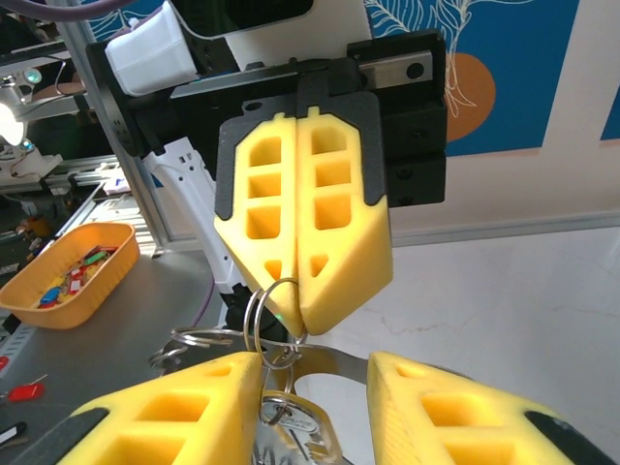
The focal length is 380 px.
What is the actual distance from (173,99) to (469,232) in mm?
731

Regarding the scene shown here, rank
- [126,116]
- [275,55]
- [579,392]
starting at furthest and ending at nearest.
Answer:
[579,392] → [126,116] → [275,55]

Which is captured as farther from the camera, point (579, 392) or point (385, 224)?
point (579, 392)

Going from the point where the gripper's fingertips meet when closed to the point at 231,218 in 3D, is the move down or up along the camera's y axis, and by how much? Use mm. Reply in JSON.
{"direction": "up", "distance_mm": 38}

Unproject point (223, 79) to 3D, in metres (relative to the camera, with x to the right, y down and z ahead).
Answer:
(-0.031, -0.056, 0.140)

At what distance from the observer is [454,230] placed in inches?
30.88

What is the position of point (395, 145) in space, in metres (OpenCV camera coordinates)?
(0.035, -0.034, 0.150)

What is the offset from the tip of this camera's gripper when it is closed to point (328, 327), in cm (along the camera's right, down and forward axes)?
(0.4, -0.8, 1.0)

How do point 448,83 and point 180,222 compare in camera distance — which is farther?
point 180,222

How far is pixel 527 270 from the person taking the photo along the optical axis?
651mm

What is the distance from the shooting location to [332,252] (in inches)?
3.89

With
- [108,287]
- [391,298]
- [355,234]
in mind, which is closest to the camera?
[355,234]

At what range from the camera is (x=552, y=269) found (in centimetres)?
64.7

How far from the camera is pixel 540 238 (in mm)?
714

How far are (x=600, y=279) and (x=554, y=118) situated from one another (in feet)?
0.982

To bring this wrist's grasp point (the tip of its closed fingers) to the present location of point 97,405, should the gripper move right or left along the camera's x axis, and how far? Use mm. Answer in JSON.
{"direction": "left", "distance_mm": 38}

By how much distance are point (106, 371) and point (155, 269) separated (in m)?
0.230

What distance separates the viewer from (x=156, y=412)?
0.069m

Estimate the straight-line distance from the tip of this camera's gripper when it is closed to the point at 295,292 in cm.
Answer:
1.9

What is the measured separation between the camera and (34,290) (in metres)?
0.721

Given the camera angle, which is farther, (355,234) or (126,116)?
(126,116)

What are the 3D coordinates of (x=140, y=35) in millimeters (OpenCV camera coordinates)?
(-146, -172, 329)

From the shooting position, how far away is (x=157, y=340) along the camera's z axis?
0.618 m

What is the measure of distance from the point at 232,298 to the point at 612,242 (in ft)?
2.233

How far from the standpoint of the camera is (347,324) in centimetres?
60.4

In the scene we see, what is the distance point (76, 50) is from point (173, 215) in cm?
33.8

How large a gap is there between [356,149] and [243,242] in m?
0.042
